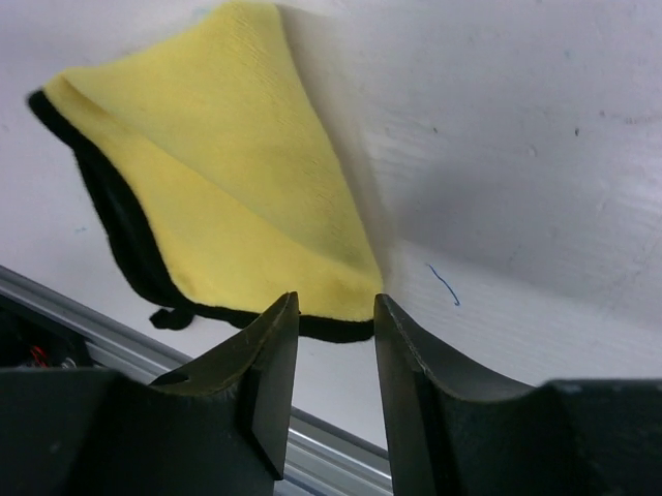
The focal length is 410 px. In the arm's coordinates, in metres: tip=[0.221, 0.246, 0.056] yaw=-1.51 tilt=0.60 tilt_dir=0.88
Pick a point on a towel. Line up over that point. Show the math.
Towel: at (238, 176)
Where the gripper would land: (372, 262)
Gap right in the image ≈ -0.051 m
Gap up in the image ≈ 0.037 m
Image right, in the arm's axes = (cos(yaw), sin(yaw)) = (cos(-1.51), sin(-1.51)) = (0.061, -0.998)
Image up, in the arm's axes = (-sin(yaw), cos(yaw)) = (0.998, 0.061)
Move = gap right × image right + gap up × image up = -0.051 × (0.061, -0.998) + 0.037 × (0.998, 0.061) = (0.034, 0.053) m
Target = tip + move = (0.221, 0.246) + (0.034, 0.053) = (0.255, 0.299) m
Length of the move = √(0.034² + 0.053²) = 0.063 m
Lined up already (within 0.02 m)? 0.063 ≥ 0.02, so no
